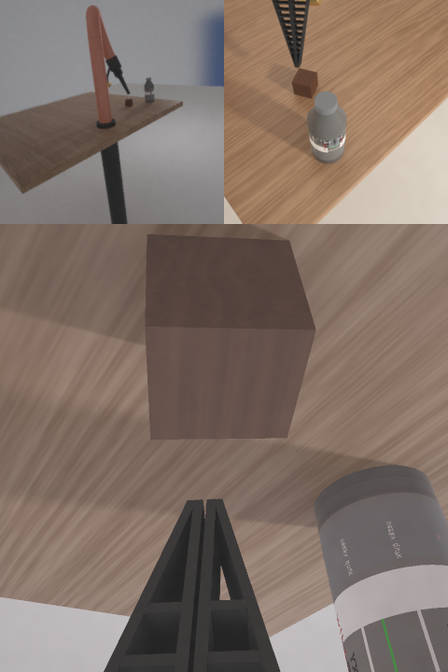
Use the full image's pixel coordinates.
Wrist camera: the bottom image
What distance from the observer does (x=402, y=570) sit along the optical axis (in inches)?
8.00

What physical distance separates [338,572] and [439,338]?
105mm

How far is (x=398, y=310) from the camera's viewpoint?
166mm

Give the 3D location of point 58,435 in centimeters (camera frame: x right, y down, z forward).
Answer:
(-6.3, -0.5, 20.1)

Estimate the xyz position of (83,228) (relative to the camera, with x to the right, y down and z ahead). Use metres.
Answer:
(-0.037, -0.058, 0.138)

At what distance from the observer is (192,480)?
231 millimetres

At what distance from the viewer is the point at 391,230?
0.475 ft

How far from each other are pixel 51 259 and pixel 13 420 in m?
0.071

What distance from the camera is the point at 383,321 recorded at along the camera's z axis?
170mm

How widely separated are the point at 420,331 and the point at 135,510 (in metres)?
0.148

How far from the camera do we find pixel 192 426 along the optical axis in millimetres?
143

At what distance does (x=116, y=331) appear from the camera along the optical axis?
16.5 centimetres

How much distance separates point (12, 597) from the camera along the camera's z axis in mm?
309

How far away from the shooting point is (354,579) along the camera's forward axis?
0.699 ft

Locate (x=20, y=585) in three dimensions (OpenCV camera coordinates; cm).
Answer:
(-11.5, 7.8, 29.8)
